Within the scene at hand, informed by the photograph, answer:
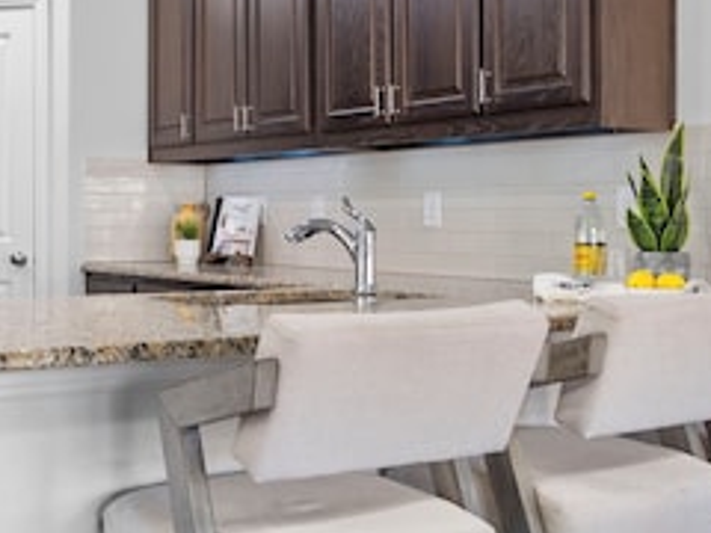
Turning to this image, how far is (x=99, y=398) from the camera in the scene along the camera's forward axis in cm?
198

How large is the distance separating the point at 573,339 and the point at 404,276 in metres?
2.04

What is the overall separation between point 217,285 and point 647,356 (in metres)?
2.27

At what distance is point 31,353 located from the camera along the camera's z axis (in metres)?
1.69

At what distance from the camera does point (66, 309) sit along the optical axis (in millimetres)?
2372

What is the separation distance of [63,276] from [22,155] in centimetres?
54

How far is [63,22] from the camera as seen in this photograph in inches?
186

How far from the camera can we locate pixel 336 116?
390 cm

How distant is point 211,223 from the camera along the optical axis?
503cm

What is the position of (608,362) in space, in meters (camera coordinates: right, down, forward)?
(0.40, 0.15, 1.96)

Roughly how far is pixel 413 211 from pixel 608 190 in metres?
0.89

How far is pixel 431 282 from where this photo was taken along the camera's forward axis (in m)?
3.77

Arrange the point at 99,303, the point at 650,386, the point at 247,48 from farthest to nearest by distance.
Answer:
the point at 247,48
the point at 99,303
the point at 650,386

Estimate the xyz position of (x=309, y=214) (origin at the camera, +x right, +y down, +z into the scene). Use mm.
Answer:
(-187, -205, 4615)

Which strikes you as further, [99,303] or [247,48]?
[247,48]

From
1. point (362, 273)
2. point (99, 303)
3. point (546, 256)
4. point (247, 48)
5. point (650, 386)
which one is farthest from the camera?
point (247, 48)

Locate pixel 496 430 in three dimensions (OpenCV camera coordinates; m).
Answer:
(0.20, 0.24, 1.78)

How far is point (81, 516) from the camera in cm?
197

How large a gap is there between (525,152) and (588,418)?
1.82 meters

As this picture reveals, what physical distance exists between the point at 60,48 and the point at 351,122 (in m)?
1.54

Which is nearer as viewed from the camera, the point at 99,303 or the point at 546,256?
the point at 99,303

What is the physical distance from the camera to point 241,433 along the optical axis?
1.61m

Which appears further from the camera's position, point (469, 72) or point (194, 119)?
point (194, 119)
